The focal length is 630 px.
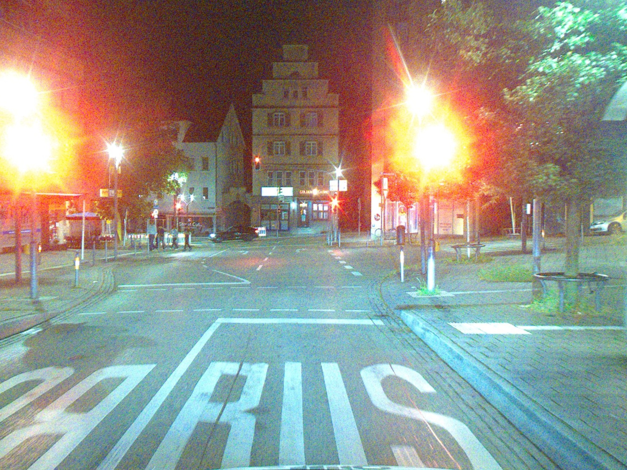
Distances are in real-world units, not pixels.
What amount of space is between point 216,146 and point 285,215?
42.3 feet

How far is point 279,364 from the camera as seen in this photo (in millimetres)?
7045

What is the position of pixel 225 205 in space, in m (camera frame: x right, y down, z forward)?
(-9.73, -3.08, 69.89)

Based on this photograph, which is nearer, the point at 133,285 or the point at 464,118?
the point at 464,118

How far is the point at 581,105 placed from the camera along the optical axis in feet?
32.6

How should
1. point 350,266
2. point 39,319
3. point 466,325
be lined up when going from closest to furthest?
point 466,325 → point 39,319 → point 350,266

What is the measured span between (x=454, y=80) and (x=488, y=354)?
600cm

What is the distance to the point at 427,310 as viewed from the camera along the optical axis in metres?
10.7

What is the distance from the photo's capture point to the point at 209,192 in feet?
223

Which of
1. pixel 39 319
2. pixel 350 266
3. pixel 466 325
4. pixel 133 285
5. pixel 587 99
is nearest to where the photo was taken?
pixel 466 325

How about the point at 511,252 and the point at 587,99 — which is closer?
the point at 587,99

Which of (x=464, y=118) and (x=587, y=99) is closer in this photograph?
(x=587, y=99)

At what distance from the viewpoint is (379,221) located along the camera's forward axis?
4832 centimetres

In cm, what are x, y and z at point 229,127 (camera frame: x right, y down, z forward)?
(-956, -1173, 7224)

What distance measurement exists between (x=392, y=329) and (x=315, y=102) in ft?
199

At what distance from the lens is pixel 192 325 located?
32.4 ft

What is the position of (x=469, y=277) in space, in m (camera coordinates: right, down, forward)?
(4.12, 1.06, 16.76)

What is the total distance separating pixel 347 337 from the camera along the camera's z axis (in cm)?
886

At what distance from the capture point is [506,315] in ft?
32.5

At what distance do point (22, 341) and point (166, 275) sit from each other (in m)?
11.7

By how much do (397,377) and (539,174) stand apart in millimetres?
4777

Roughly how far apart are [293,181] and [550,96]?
60666mm

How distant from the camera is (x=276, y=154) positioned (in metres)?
69.5
